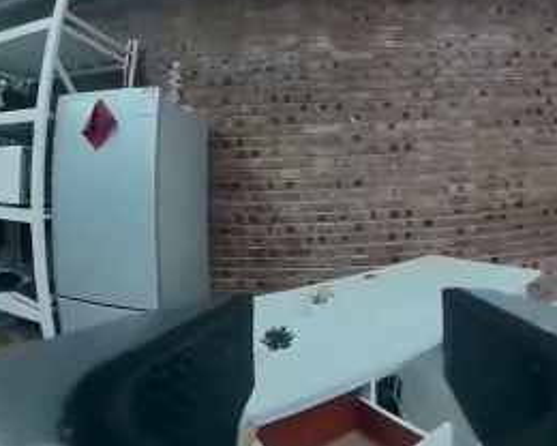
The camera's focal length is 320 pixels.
From the surface at (101, 18) to the surface at (142, 52) it is 0.5 m.
For the surface at (142, 52) versus the surface at (181, 202), closer to the camera is the surface at (181, 202).
Of the surface at (101, 18) and the surface at (504, 9), the more distant from the viewpoint is the surface at (101, 18).
The surface at (271, 176) has a depth from the camera of 1.6 m.
